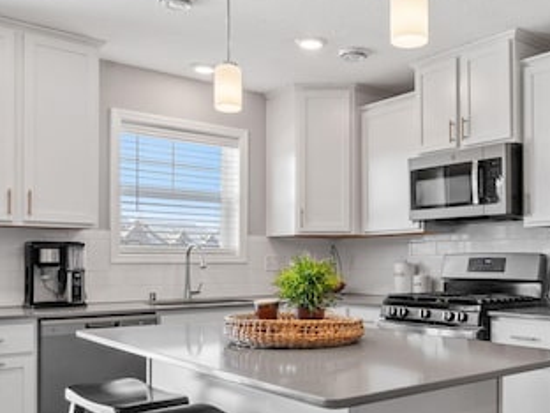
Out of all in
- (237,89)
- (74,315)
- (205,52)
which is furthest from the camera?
(205,52)

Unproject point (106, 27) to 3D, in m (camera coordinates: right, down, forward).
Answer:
(-0.90, -0.97, 3.86)

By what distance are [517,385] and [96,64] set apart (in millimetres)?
2981

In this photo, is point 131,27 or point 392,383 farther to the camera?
point 131,27

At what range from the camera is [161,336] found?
2.38m

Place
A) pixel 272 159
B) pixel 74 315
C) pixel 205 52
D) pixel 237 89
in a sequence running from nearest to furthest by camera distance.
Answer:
pixel 237 89, pixel 74 315, pixel 205 52, pixel 272 159

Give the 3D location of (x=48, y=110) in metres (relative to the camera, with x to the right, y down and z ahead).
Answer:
(-1.22, -0.51, 3.88)

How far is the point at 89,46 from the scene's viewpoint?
159 inches

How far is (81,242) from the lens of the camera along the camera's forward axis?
424 centimetres

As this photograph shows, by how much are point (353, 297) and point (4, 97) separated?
255cm

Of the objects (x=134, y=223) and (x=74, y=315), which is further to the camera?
(x=134, y=223)

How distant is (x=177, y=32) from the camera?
3889 mm

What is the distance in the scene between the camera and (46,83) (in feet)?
12.7

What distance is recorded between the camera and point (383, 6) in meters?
3.41

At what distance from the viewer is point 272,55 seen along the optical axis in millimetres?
4235

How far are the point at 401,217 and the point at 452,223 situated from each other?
1.22 ft

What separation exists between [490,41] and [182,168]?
227 centimetres

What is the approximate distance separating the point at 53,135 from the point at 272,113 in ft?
5.72

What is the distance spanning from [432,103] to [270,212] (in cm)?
156

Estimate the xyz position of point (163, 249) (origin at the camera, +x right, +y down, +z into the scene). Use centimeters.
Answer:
(-75, 31, 465)

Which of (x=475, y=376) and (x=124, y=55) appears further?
(x=124, y=55)

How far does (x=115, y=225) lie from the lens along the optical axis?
447 cm

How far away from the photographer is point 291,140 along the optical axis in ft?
15.9
